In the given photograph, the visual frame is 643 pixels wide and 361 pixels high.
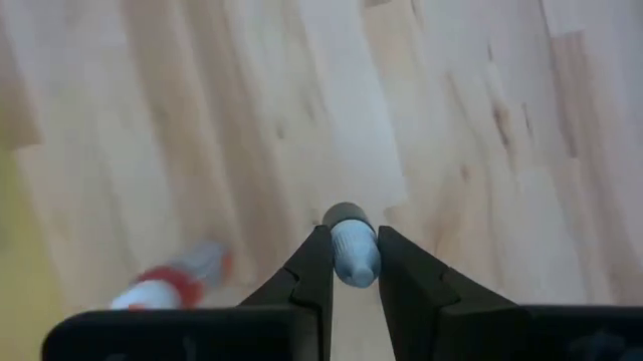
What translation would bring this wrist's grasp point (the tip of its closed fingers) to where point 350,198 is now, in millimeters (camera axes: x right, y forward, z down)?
(11, 143, -6)

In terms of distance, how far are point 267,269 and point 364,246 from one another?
0.176 metres

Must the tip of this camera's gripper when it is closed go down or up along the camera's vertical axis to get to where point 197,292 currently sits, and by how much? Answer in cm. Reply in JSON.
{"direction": "down", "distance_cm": 4.4}

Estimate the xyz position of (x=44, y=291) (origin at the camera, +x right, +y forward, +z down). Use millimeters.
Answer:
(-222, 258, 88)

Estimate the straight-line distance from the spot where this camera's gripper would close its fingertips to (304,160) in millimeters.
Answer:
148

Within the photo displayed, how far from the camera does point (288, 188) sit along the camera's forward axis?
25.2 cm

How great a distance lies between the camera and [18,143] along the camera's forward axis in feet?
0.838

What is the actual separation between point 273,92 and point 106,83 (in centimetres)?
13.2

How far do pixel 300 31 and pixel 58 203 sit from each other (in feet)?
0.769

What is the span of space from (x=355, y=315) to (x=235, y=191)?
0.135 meters

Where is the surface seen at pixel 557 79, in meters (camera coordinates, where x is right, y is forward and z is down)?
(0.178, 0.244, -0.078)

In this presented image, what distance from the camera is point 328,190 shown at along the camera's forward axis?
9.91 inches

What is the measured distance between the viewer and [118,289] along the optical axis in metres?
0.257

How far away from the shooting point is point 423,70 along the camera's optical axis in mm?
247

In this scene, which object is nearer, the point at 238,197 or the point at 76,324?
the point at 76,324

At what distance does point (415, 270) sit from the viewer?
0.237 ft

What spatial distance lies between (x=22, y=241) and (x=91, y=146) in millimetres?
94

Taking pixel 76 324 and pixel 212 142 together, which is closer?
pixel 76 324

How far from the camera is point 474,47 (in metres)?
0.245

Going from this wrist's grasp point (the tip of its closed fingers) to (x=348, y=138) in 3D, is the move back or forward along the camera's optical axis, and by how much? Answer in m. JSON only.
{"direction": "forward", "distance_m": 0.141}

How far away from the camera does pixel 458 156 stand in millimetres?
249

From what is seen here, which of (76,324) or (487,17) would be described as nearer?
(76,324)

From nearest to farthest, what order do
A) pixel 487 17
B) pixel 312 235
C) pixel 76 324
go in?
pixel 76 324 < pixel 312 235 < pixel 487 17

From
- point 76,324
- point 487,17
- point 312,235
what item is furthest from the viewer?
point 487,17

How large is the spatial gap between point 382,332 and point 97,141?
270 millimetres

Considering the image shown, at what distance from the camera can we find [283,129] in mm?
251

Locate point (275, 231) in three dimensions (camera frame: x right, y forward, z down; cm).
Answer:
(-3.6, 25.4, 3.8)
